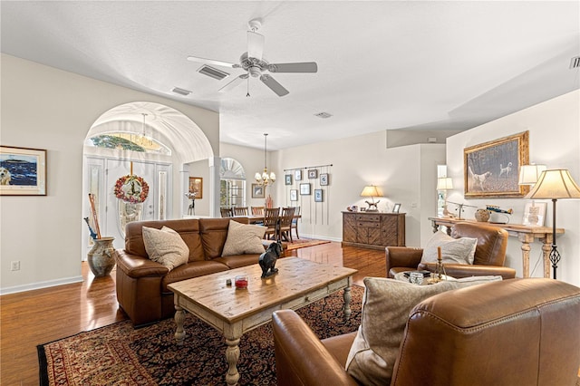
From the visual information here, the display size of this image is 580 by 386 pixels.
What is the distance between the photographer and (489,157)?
410cm

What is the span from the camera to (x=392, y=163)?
6.41 metres

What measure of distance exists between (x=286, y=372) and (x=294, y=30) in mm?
2827

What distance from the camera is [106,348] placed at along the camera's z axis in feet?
6.79

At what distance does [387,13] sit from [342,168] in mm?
5184

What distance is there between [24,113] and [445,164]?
23.7 feet

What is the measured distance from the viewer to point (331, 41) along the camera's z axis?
9.29 ft

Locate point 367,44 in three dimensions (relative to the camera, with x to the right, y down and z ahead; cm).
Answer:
(84, -161, 288)

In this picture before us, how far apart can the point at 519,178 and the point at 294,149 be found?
625 cm

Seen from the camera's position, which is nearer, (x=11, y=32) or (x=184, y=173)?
(x=11, y=32)

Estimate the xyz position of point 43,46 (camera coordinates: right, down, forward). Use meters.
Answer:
(-2.81, -1.67, 3.02)

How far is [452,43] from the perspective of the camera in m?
2.83

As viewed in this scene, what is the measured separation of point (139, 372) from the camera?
179 centimetres

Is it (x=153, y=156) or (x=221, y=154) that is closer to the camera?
(x=153, y=156)

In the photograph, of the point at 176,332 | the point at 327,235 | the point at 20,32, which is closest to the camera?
the point at 176,332

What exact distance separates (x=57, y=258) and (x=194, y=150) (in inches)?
120

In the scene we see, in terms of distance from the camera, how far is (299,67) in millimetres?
2570

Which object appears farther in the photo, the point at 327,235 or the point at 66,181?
the point at 327,235

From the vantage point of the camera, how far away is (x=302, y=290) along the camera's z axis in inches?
82.4

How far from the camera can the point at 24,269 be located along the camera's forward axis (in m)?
3.37

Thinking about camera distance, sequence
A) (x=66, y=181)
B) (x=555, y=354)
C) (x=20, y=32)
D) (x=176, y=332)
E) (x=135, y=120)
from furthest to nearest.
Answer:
(x=135, y=120), (x=66, y=181), (x=20, y=32), (x=176, y=332), (x=555, y=354)

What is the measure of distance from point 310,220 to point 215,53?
19.3 feet

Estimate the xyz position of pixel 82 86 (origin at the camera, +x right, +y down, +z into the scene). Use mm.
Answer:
(-2946, -1508, 3762)
